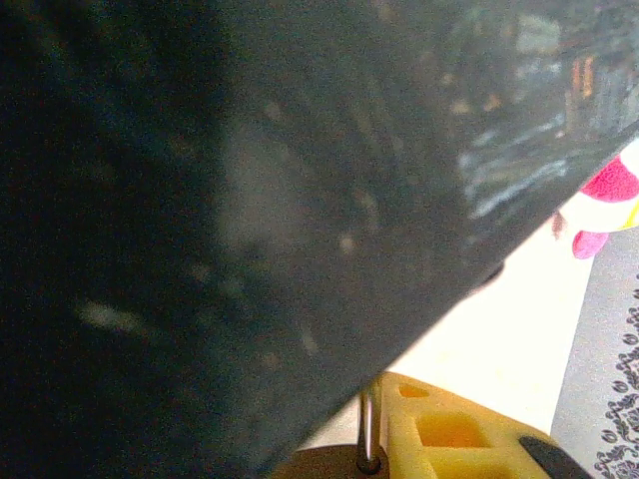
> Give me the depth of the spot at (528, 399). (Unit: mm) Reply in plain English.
Seen from the camera, the spot at (528, 399) lies at a depth of 355 millimeters.
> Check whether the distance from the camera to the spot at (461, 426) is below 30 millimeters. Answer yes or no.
no
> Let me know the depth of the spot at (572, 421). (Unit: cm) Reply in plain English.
The range from the camera to the spot at (572, 421) is 47.7 centimeters.
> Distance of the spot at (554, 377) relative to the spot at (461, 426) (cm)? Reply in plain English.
The segment joining the spot at (461, 426) and the spot at (554, 377) has a length of 42.5 centimeters.
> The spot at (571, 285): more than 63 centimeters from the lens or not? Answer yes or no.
no
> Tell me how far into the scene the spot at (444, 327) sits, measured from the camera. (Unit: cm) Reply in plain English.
The spot at (444, 327) is at a depth of 21.6 centimeters.
